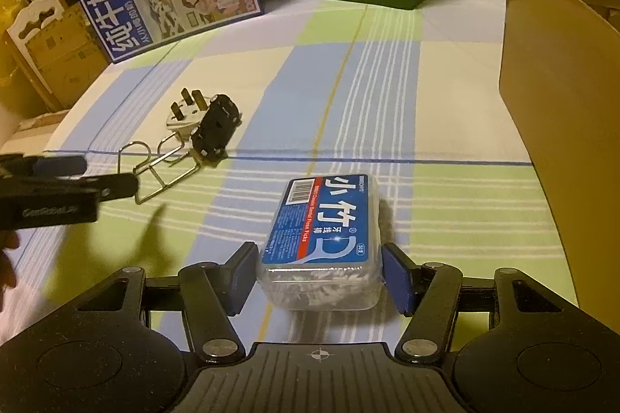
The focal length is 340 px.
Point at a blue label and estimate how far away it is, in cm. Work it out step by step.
Location: (321, 221)
Edges: (275, 219), (368, 219)
Size in pixels = 368 − 275 = 93 px
True size ≈ 4.0 cm
Distance = focal length × true size / size in pixels = 340 × 4.0 / 93 = 14.6 cm
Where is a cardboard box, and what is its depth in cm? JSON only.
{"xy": [597, 113], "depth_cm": 11.7}
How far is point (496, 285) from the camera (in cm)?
7.7
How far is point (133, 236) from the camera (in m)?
0.242
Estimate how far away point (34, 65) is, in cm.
96.3
